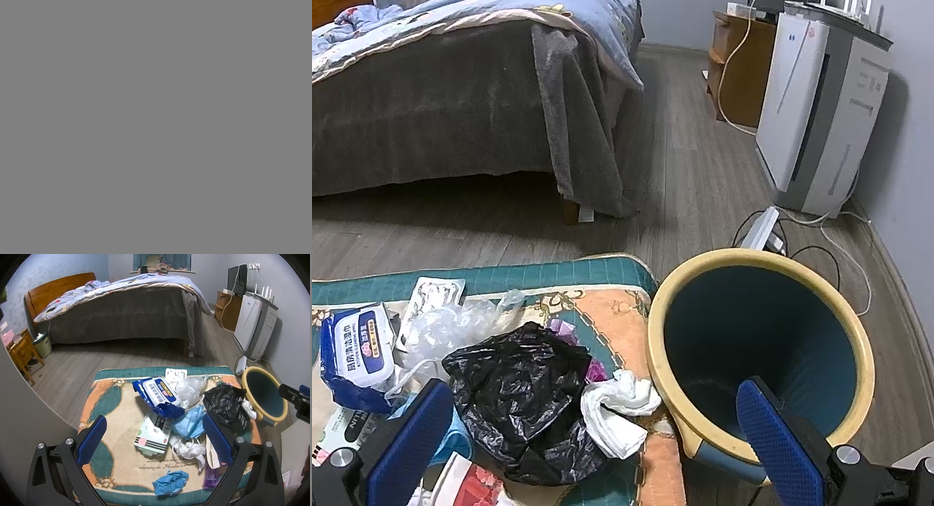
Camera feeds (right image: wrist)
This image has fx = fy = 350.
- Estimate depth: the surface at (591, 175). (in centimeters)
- roughly 76.0 centimeters
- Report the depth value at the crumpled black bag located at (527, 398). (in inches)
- roughly 9.8 inches
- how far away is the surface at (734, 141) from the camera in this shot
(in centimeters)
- roughly 131.7 centimeters
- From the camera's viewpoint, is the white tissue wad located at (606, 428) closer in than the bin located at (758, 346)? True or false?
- true
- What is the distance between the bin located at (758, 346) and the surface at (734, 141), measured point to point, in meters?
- roughly 1.058 meters
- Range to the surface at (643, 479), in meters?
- roughly 0.240 meters
